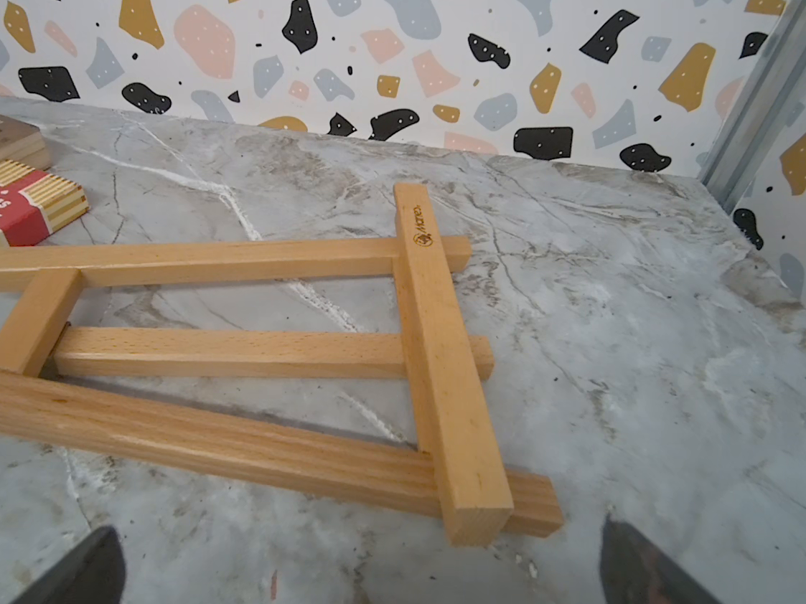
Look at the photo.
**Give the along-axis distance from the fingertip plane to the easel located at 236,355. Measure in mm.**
About 133 mm.

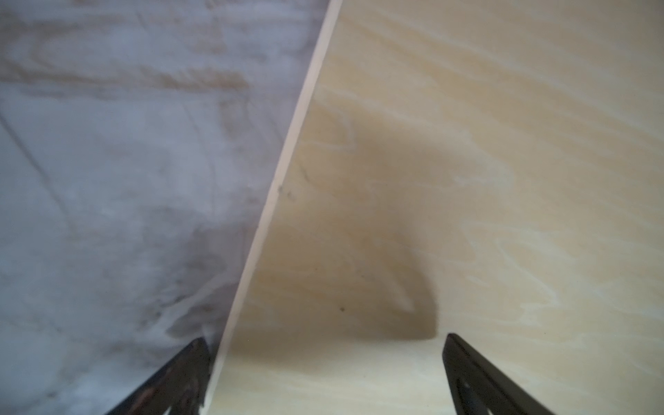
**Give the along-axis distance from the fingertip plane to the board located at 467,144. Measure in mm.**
About 28 mm.

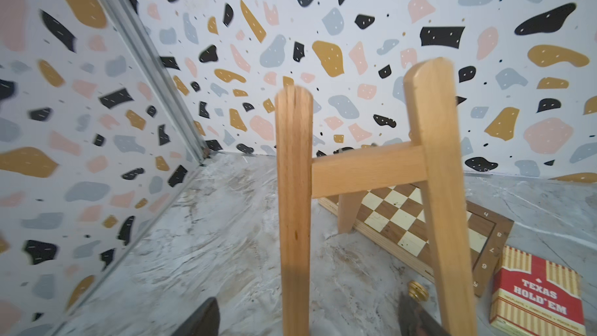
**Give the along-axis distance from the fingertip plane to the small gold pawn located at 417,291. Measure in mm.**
About 111 mm.

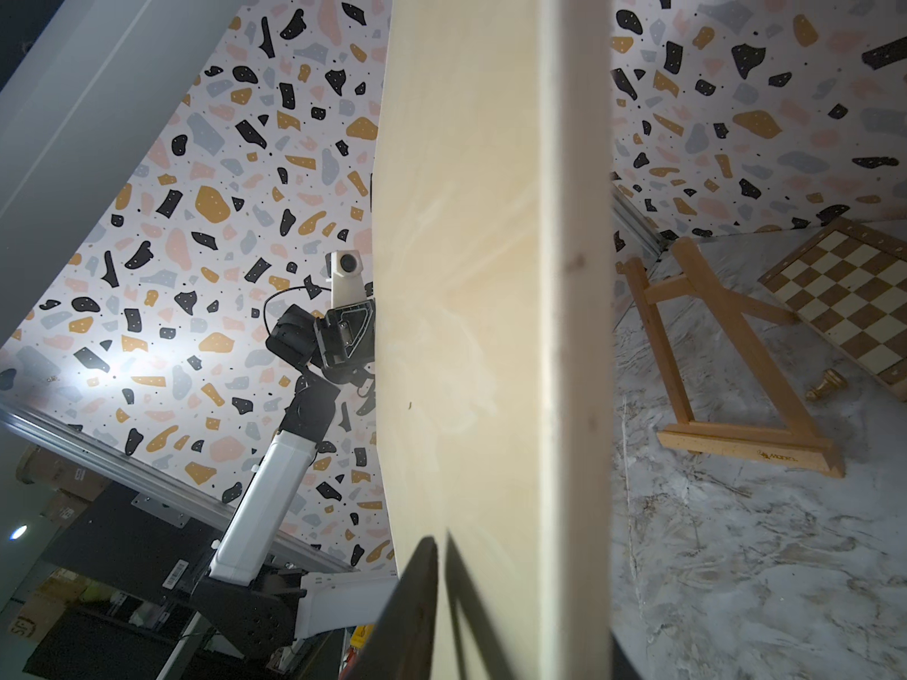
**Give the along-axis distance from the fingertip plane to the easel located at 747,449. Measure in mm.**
About 266 mm.

